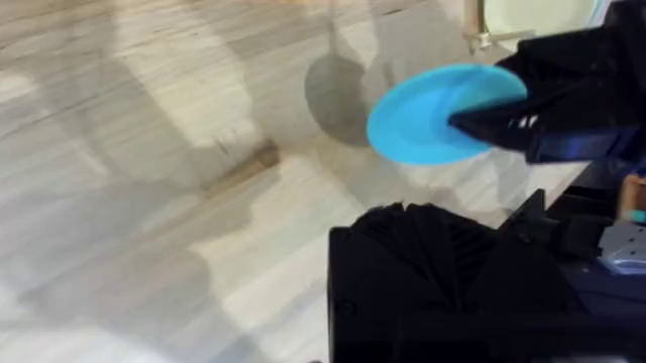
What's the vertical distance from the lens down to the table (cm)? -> 27.4 centimeters
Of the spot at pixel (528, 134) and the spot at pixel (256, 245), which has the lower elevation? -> The spot at pixel (256, 245)
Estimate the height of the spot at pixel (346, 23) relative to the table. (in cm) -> 0.0 centimeters
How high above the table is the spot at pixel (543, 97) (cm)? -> 17.4 centimeters
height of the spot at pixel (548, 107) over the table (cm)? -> 17.6 centimeters
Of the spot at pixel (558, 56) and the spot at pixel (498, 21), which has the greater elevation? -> The spot at pixel (558, 56)
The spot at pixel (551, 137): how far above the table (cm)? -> 18.5 centimeters
